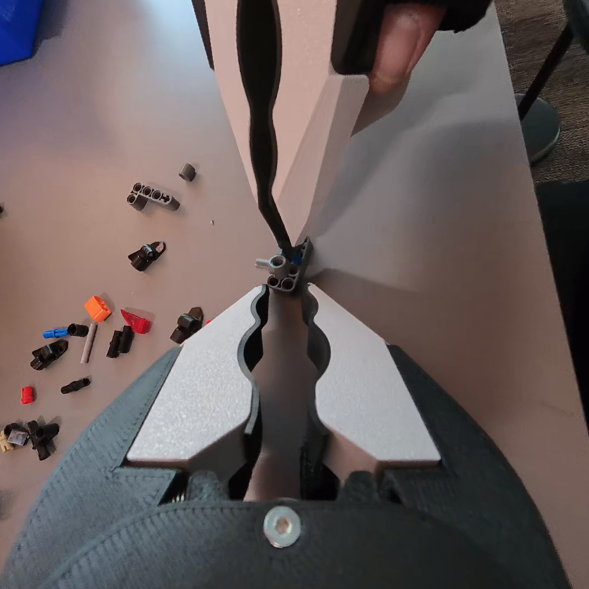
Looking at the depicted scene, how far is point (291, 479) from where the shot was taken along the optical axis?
0.434 feet

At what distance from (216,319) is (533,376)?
0.427 ft

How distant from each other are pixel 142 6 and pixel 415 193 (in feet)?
0.839

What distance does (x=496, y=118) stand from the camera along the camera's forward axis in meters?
0.157

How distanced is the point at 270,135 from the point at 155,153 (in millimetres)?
126

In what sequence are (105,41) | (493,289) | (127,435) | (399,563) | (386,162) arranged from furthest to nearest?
(105,41)
(386,162)
(493,289)
(127,435)
(399,563)

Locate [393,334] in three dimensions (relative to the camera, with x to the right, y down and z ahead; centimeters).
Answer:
(4.6, 2.0, 14.0)

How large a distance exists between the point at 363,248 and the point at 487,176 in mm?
66

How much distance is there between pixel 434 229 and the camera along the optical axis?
0.490 feet

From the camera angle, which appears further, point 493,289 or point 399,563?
point 493,289

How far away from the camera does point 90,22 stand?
252 millimetres

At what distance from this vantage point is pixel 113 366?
168 mm

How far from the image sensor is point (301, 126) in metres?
0.092

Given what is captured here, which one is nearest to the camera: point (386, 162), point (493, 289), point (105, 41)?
point (493, 289)

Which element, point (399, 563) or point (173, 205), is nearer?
point (399, 563)

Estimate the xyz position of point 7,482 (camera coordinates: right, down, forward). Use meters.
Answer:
(-0.170, 0.112, 0.163)

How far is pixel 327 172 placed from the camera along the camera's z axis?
0.343ft

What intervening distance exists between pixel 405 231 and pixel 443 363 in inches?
2.57

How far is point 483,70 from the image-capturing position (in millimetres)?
166

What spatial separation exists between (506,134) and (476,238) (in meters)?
0.054

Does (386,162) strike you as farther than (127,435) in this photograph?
Yes

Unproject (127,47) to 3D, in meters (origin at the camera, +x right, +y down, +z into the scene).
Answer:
(-0.124, -0.181, 0.234)

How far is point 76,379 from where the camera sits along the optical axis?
17.1cm
